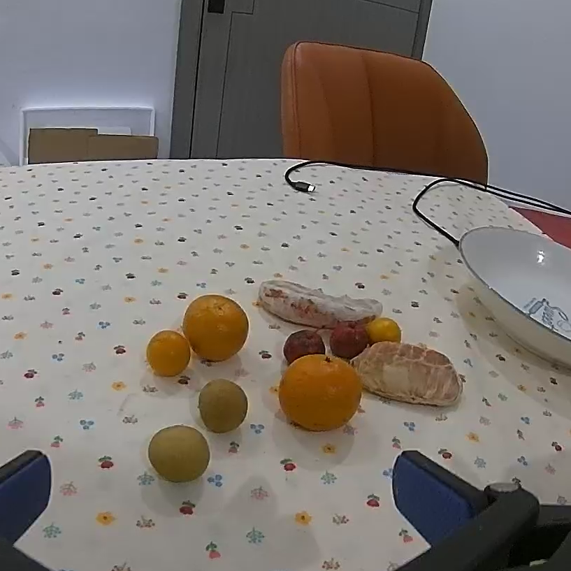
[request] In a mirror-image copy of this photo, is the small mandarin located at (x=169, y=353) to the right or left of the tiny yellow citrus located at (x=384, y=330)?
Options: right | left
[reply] right
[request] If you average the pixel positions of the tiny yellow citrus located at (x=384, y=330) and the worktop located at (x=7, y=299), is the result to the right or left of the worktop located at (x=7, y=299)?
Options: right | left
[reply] right
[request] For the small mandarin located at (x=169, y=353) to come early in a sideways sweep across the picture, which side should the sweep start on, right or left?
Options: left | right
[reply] left
